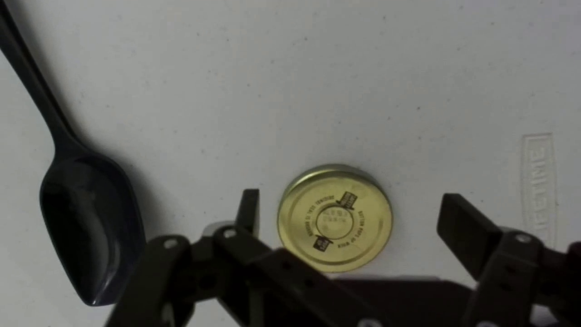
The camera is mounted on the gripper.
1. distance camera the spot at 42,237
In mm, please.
207 mm.
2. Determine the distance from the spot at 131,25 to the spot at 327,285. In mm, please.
160 mm.
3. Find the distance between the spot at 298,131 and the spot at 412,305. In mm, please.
114 mm.
